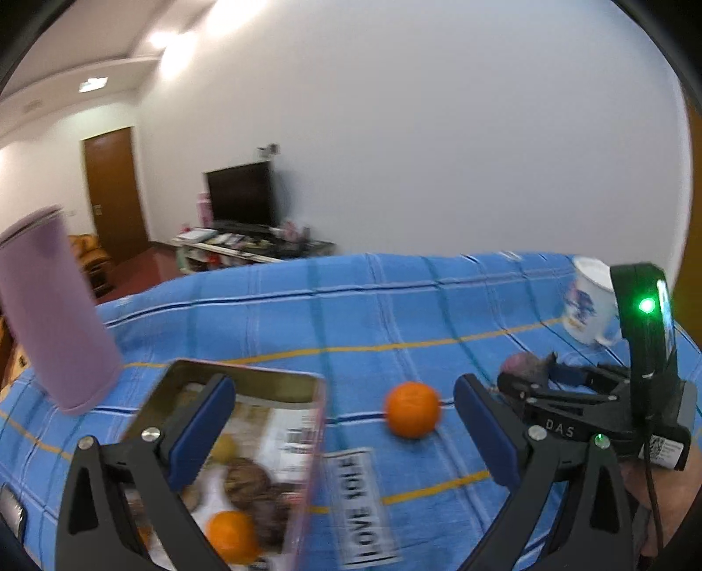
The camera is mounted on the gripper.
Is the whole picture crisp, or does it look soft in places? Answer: It looks soft and somewhat blurry in places, such as the fruit in the box and the far side of the room.
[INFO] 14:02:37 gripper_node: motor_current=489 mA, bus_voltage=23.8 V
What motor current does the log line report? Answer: The log line reports a motor current of 489 mA.
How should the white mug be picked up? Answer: Gently, by its handle, keeping it upright.
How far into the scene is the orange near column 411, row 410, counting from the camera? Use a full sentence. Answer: From the lens, the orange near column 411, row 410 is about 185 mm away.
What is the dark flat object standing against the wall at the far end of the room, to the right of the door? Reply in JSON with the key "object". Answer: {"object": "television"}
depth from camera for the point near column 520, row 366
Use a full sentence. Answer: The distance between the camera and the point near column 520, row 366 comes out to 181 mm.
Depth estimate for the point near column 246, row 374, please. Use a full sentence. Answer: From the lens, the point near column 246, row 374 is about 205 mm away.
